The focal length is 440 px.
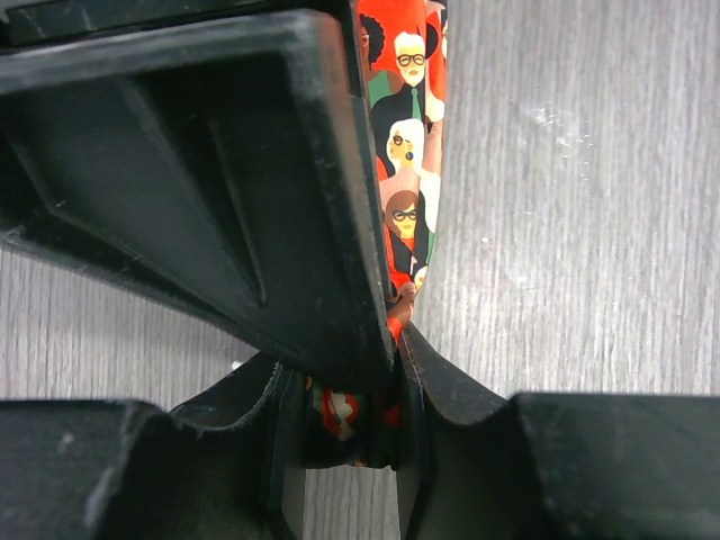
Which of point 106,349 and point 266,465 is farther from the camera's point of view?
point 106,349

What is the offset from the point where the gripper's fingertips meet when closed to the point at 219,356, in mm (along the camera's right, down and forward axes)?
(-46, 11, 5)

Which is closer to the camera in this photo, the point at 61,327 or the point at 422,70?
the point at 422,70

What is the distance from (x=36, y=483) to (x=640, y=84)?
0.615 ft

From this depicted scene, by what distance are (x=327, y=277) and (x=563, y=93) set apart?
0.126 meters

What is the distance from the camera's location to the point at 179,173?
6.0 centimetres

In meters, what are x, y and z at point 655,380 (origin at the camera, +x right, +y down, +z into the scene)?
(0.101, 0.037, 0.150)

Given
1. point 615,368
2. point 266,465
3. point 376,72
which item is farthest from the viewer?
point 615,368

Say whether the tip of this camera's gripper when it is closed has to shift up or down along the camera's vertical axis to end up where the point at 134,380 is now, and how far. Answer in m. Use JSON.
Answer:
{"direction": "down", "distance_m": 0.020}

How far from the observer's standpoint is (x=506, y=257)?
0.152m

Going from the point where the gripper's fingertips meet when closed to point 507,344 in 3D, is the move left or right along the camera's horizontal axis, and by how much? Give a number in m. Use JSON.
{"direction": "right", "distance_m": 0.054}

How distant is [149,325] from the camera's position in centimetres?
15.6

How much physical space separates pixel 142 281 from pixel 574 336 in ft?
0.447

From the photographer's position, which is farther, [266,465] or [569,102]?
[569,102]

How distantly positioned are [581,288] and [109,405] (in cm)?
15.1

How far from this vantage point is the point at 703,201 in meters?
0.150

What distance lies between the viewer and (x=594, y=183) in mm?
152

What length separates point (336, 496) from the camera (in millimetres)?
152

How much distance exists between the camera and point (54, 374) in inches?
6.17

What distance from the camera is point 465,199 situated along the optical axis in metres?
0.153

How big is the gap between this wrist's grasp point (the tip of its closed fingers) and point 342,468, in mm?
50

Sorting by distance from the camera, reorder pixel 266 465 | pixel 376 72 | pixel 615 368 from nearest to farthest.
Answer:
pixel 266 465
pixel 376 72
pixel 615 368

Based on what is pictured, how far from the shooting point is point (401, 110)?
5.02 inches

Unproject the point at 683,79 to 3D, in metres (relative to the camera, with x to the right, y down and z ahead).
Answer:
(0.111, -0.067, 0.151)

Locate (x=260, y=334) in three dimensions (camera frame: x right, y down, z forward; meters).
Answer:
(-0.019, 0.012, 0.084)

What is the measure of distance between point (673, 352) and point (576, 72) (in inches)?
4.02

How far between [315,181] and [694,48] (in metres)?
0.165
